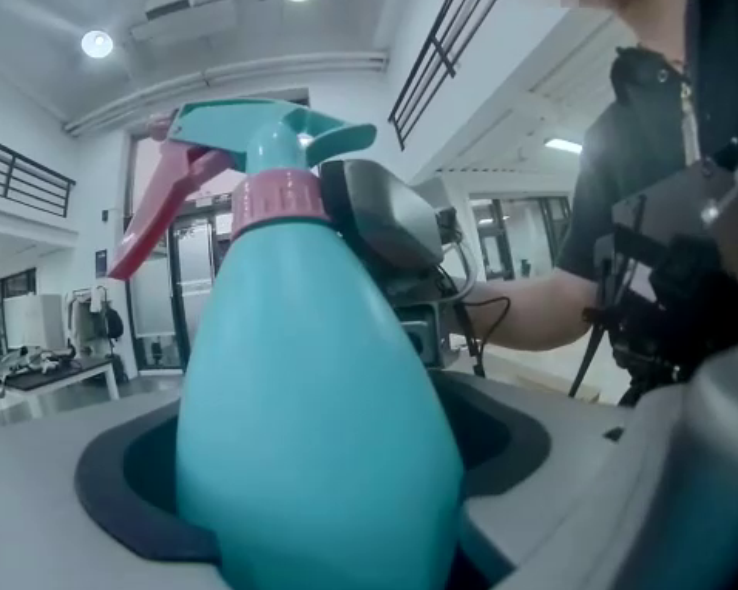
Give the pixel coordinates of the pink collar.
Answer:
(277, 200)

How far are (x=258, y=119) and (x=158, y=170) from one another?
0.069m

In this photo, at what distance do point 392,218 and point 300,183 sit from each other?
0.044m

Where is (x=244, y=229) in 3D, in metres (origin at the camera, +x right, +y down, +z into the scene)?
(-0.041, -0.022, 0.068)

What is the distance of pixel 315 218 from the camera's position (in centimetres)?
7.7

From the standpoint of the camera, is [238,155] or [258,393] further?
[238,155]

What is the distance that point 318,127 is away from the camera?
0.118 m

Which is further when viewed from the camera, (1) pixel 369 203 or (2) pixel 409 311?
(2) pixel 409 311

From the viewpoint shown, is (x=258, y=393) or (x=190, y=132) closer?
(x=258, y=393)

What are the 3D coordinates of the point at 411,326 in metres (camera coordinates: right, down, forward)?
(0.025, 0.018, 0.138)

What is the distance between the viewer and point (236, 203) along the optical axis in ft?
0.233

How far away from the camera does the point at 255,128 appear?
0.100 metres

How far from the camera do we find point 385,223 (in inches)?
3.89

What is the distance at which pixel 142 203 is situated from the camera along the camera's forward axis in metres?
0.088

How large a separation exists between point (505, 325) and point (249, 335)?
0.304 m

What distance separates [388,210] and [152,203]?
12.7cm

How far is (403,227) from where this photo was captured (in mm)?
103

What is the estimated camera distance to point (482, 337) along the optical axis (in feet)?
0.943
